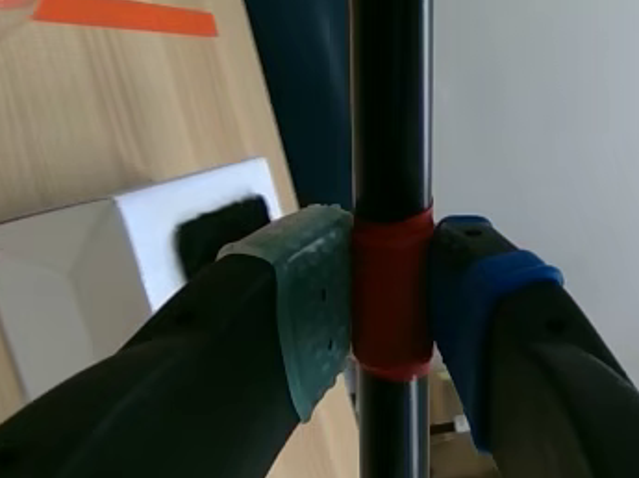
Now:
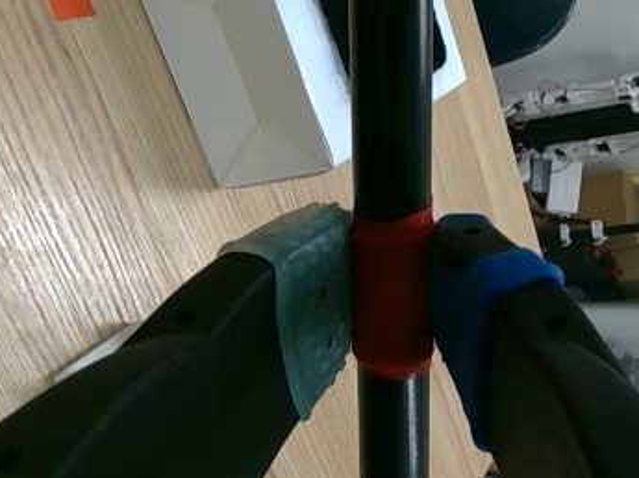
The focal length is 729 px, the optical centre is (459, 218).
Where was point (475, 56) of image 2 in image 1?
hidden
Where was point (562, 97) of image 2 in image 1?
hidden
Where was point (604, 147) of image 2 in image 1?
hidden
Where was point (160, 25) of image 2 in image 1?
[0, 288]
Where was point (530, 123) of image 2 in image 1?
hidden
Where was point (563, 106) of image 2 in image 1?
hidden
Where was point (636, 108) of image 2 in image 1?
hidden
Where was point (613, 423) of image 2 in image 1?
on the gripper
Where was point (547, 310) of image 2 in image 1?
on the gripper
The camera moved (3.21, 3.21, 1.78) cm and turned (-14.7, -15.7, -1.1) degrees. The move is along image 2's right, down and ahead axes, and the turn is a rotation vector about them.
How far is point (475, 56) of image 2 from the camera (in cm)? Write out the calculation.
Same point in image 1: hidden, so can't triangulate
Estimated depth ≈ 64.4 cm
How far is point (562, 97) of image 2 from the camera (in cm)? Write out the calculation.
Same point in image 1: hidden, so can't triangulate
Estimated depth ≈ 190.8 cm
